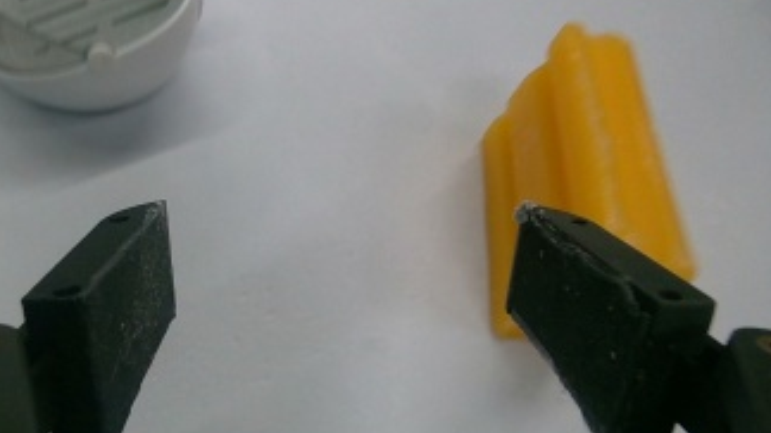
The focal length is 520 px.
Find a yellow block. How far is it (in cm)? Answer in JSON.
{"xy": [574, 158], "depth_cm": 17.3}
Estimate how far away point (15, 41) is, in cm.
19.7
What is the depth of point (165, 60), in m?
0.196
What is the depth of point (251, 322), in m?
0.190
